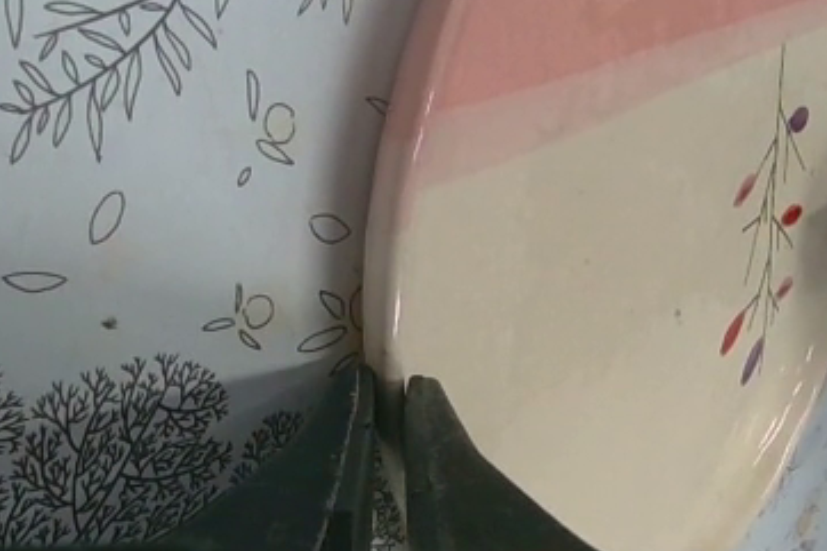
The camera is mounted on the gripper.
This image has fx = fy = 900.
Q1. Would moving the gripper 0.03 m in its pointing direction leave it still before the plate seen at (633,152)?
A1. yes

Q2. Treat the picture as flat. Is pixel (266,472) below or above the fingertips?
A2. below

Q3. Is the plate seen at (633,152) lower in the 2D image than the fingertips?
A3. no

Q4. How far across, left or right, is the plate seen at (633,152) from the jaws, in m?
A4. 0.052 to the right

